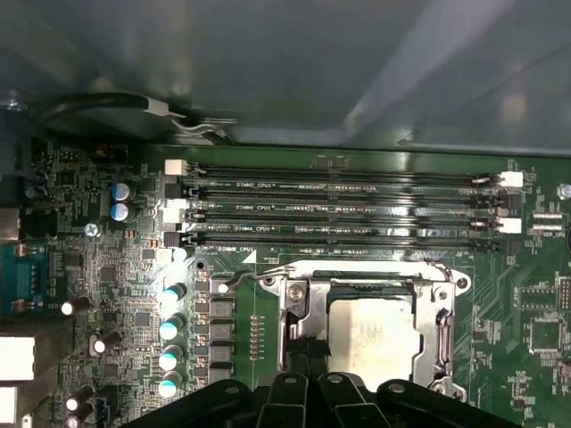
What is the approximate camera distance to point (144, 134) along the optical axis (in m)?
0.155

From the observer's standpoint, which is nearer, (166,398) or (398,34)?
(398,34)

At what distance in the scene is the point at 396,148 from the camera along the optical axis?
17.0 cm

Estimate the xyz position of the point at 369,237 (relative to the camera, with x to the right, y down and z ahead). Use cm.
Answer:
(4.1, 0.9, 17.0)

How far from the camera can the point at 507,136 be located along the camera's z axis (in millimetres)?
147

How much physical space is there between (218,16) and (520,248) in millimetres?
178

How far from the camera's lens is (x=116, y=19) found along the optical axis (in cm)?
7.3

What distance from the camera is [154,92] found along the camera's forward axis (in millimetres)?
113

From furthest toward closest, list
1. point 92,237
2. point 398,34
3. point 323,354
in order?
point 92,237, point 323,354, point 398,34

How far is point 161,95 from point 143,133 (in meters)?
0.044

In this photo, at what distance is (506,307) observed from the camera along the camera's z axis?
0.176 meters

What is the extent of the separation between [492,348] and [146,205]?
0.185m

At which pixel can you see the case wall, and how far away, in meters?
(268, 72), 0.097 meters

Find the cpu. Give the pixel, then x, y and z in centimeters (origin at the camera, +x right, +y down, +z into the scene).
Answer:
(370, 334), at (4.0, 5.4, 16.4)

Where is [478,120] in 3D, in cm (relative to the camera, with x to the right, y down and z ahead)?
(6.9, -3.5, 12.5)

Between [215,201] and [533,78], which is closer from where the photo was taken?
[533,78]

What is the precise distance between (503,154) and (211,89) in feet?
0.476

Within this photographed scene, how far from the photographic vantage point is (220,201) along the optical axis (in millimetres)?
166

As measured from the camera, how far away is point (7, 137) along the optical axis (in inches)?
4.57
